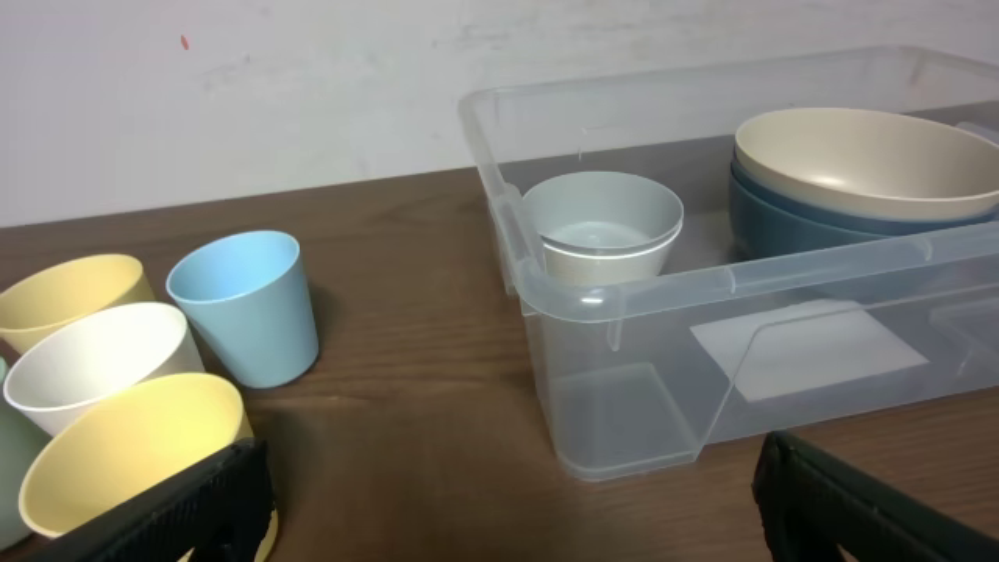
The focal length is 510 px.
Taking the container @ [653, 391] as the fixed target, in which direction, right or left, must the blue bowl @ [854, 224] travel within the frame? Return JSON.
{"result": "left"}
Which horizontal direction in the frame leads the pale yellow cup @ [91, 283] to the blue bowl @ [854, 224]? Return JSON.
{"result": "right"}
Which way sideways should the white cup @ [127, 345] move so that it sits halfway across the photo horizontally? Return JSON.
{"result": "right"}
